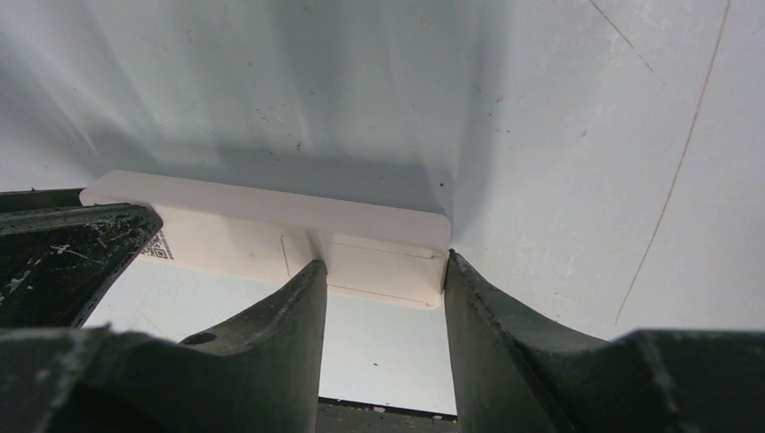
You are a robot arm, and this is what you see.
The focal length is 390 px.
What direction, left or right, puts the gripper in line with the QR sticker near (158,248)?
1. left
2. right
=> 1
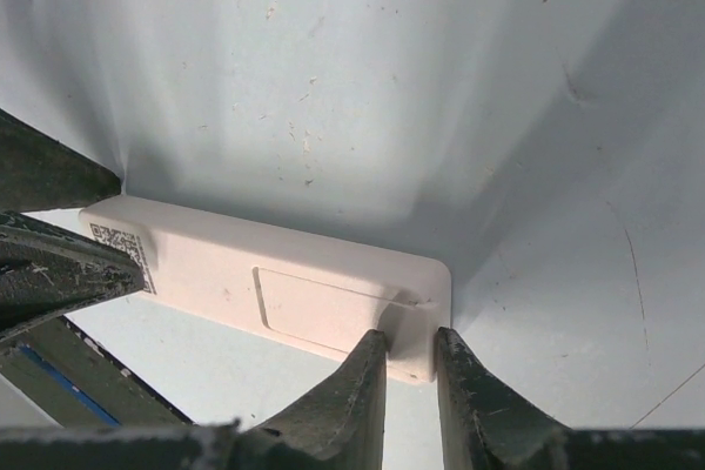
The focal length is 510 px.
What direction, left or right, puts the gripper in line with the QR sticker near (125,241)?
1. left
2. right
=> 1
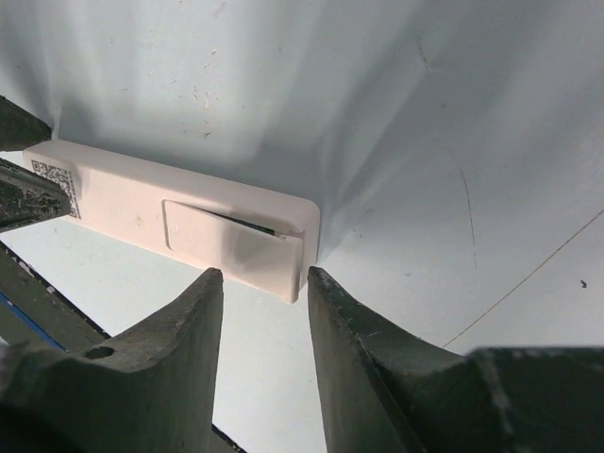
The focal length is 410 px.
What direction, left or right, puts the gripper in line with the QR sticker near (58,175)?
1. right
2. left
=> 2
